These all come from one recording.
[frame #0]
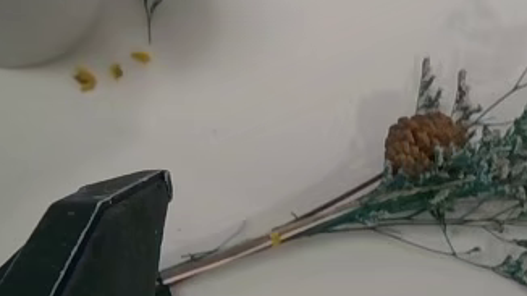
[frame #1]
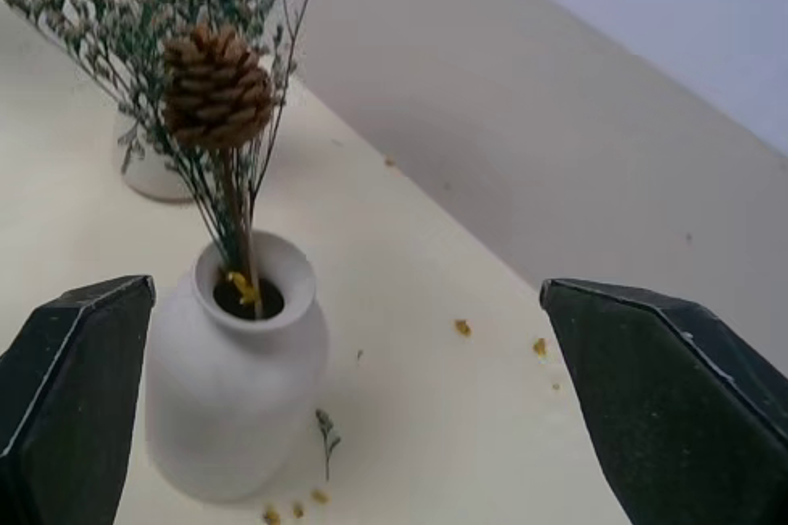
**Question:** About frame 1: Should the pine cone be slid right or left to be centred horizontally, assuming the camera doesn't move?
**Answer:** Right

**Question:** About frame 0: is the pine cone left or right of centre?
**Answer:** Right

